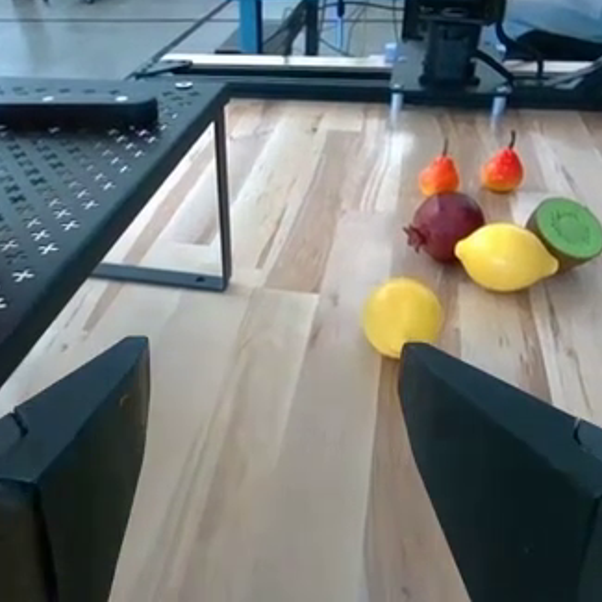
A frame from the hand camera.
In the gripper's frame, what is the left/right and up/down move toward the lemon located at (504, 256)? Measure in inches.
right: 6.4 in, down: 2.4 in

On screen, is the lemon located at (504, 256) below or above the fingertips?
above

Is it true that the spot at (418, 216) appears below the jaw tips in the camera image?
no

